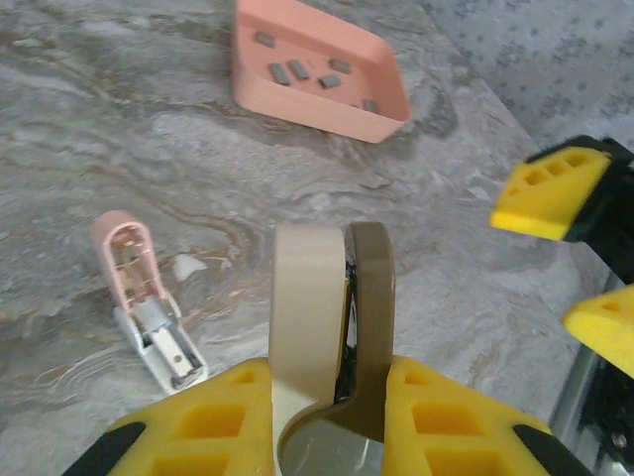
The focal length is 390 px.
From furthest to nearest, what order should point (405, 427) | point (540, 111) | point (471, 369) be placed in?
point (540, 111) > point (471, 369) > point (405, 427)

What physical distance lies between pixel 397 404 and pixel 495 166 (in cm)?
52.1

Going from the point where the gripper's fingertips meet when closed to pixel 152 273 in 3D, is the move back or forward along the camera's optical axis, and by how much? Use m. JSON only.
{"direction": "forward", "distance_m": 0.120}

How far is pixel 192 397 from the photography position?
7.1 cm

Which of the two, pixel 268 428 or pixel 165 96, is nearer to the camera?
pixel 268 428

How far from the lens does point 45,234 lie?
23.1 centimetres

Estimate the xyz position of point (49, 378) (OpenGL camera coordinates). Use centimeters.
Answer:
(-14.3, -7.3, -20.2)

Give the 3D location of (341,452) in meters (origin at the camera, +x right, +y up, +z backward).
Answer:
(0.004, -0.048, -0.087)

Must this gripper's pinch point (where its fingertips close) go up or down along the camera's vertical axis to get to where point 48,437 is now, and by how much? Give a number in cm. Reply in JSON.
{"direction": "down", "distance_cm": 6.4}

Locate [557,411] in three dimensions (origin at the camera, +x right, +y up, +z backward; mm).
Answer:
(228, -167, -373)

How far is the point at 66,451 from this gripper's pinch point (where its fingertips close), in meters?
0.178

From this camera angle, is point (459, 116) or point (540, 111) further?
point (540, 111)

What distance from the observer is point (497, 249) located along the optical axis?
441 millimetres

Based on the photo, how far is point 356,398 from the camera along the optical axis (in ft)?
0.262

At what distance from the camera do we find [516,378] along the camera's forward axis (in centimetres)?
36.3

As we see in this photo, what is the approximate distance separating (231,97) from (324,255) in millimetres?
312

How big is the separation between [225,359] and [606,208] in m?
0.245

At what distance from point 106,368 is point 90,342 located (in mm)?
17

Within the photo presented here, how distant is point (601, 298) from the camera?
15.7cm

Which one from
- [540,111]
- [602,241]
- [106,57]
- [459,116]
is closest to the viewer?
[602,241]

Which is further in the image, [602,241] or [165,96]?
[165,96]

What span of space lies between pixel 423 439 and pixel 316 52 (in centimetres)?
45.2

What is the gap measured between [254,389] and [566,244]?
1.849 feet

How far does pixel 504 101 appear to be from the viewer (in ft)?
2.258

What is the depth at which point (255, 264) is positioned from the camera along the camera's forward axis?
11.36 inches

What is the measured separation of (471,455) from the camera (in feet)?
0.183

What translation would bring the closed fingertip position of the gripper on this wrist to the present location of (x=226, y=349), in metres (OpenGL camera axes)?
(-0.063, -0.037, -0.159)
